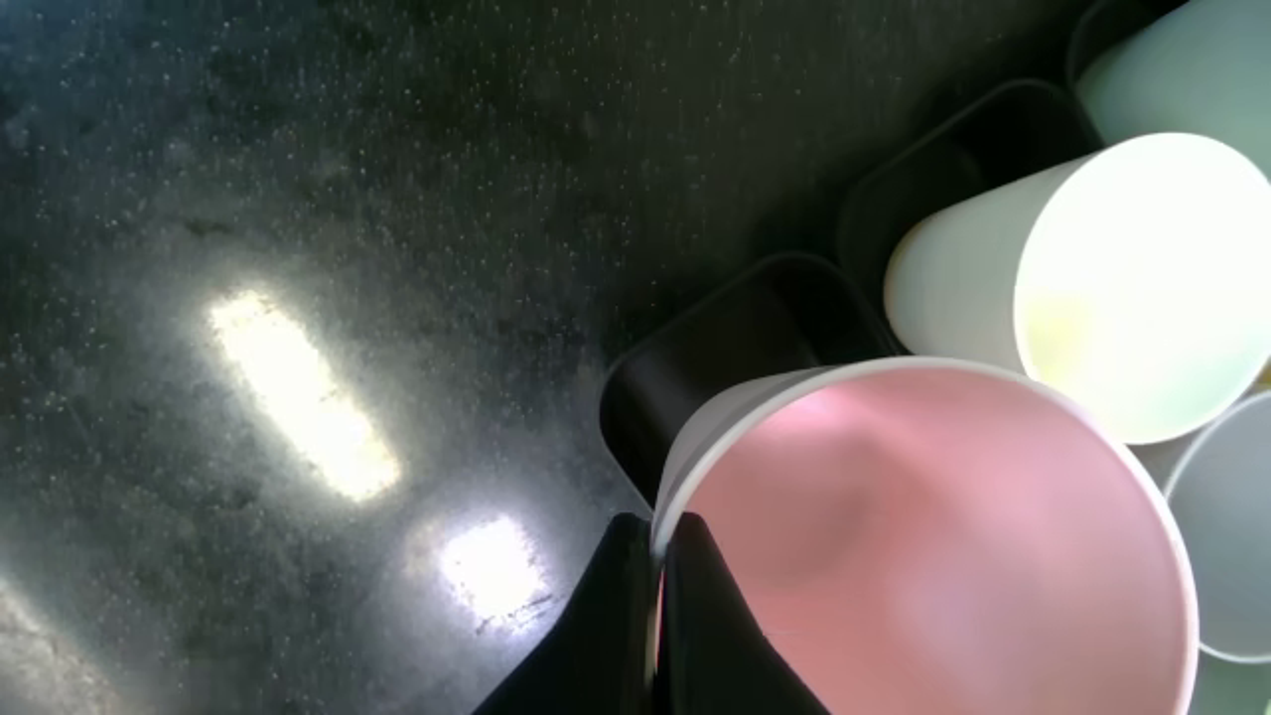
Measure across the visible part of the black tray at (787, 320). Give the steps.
True size: about 9.8 cm
Opposite edges: (608, 444), (854, 290)
Apparent size = sqrt((854 - 608)^2 + (444 - 290)^2) = 290 px
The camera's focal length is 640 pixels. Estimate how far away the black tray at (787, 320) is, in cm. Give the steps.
Depth = focal length * true size / apparent size = 640 * 9.8 / 290 = 21.6 cm
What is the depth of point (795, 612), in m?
0.151
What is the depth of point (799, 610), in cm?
15.1
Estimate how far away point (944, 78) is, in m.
0.237
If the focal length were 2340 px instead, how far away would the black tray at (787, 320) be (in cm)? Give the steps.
Depth = focal length * true size / apparent size = 2340 * 9.8 / 290 = 79.1 cm
